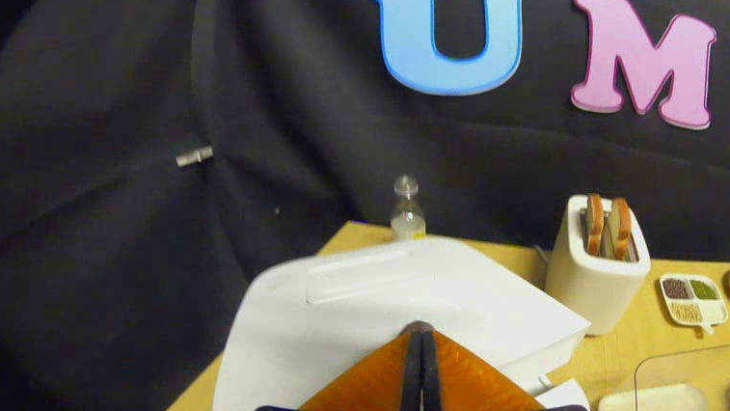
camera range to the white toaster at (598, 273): 285 mm.
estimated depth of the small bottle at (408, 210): 528 mm.
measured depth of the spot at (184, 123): 703 mm.
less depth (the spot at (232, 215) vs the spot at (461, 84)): The spot at (461, 84).
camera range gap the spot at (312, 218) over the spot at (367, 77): 221 mm.
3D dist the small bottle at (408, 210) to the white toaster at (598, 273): 328 mm.
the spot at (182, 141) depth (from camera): 710 mm.
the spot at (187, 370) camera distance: 708 mm.
